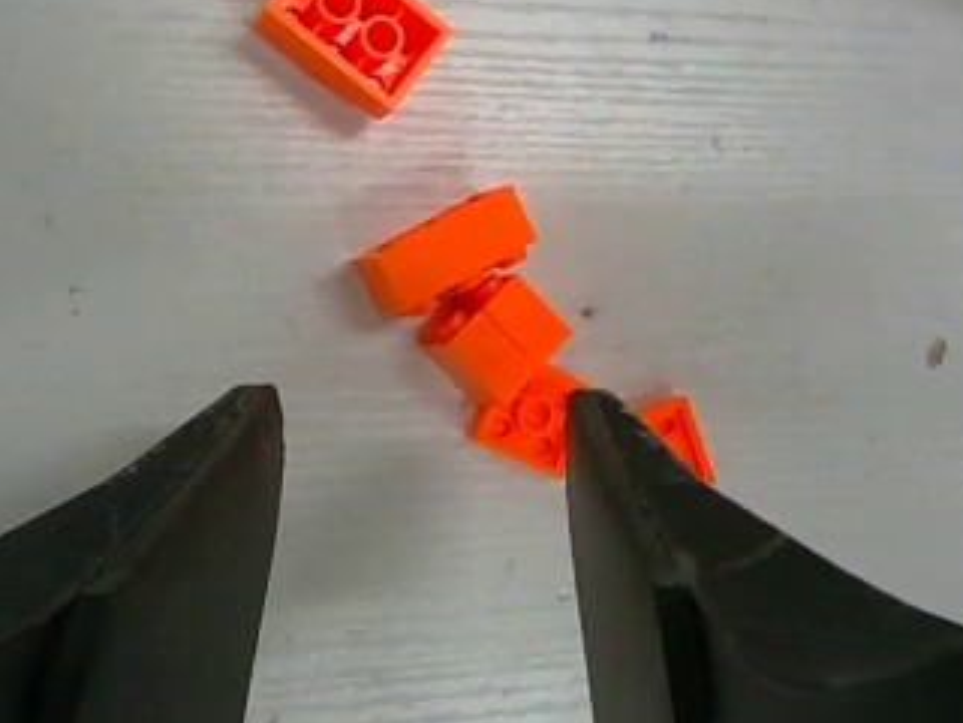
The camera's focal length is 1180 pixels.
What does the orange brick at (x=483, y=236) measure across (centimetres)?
1.1

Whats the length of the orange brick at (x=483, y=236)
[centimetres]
2.6

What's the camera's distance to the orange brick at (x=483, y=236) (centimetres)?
17.5

